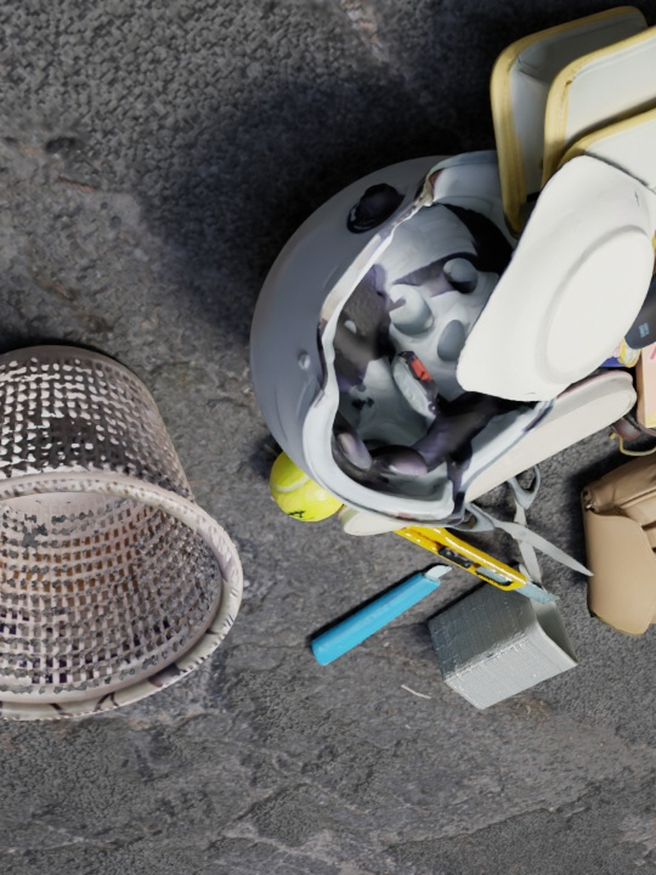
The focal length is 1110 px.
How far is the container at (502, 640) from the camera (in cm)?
110.3
